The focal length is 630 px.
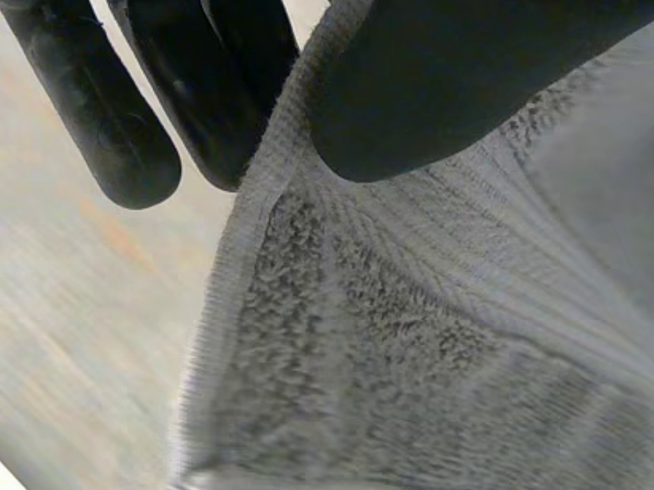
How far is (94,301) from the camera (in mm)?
586

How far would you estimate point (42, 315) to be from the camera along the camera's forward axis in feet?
1.930

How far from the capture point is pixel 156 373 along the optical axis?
58.3 cm

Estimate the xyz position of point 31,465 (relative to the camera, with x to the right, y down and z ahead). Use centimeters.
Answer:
(-27.7, 20.6, 58.9)

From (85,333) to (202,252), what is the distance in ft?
0.445

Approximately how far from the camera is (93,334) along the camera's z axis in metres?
0.586

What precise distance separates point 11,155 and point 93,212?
0.333 ft

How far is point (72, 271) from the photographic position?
587mm

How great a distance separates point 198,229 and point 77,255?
0.393ft

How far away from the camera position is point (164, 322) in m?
0.579

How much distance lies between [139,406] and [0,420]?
0.135 metres

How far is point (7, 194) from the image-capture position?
59.1cm

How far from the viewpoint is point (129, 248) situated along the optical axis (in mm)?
584

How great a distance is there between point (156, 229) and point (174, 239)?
1.9cm

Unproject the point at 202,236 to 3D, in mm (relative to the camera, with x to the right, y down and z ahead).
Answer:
(-116, -9, 580)

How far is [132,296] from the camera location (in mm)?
583

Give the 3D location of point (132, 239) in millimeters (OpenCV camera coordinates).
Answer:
(-183, -6, 583)
